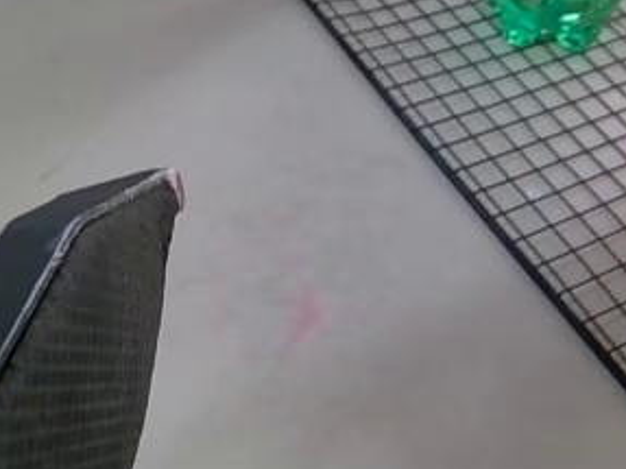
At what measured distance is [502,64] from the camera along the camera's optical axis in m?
0.378

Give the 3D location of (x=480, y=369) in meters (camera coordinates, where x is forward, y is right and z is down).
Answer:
(0.276, 0.054, 0.043)

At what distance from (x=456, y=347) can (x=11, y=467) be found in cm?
22.7

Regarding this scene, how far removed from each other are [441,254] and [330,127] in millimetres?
75

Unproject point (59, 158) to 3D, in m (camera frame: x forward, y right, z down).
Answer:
(0.328, -0.094, -0.029)

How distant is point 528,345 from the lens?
282mm

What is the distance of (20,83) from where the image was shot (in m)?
0.354

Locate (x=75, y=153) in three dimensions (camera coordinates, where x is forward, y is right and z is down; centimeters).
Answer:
(33.0, -8.9, -3.1)

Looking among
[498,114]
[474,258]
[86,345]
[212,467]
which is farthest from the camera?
[498,114]

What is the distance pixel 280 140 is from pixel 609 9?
0.164 m

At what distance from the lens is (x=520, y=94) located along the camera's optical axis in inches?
14.35

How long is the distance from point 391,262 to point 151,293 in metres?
0.212

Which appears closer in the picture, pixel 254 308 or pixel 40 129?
pixel 254 308

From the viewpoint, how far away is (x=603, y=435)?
0.262 metres

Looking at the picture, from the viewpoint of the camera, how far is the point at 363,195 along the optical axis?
322 mm

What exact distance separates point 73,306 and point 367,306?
220 millimetres

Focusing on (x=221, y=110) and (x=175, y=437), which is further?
(x=221, y=110)

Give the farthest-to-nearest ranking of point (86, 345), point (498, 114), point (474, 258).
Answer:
point (498, 114) > point (474, 258) > point (86, 345)

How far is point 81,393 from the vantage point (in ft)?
0.251

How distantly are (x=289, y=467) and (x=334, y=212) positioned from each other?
3.90 inches

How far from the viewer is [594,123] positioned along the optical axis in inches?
13.97

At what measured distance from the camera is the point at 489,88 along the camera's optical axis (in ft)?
1.203

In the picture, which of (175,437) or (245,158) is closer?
(175,437)
